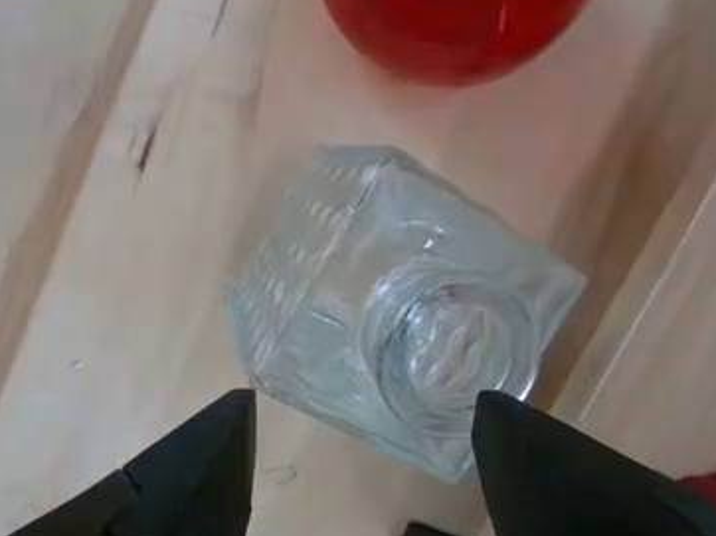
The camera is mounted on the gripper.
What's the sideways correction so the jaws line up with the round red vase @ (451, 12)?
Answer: 1.8 cm right.
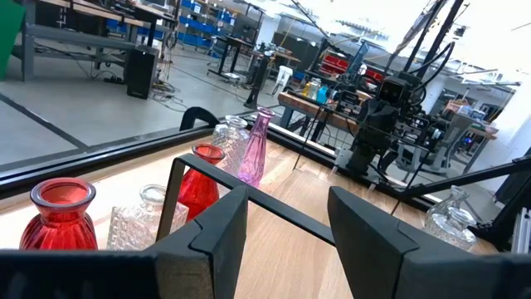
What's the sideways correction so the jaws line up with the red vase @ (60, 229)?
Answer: 15.8 cm left.
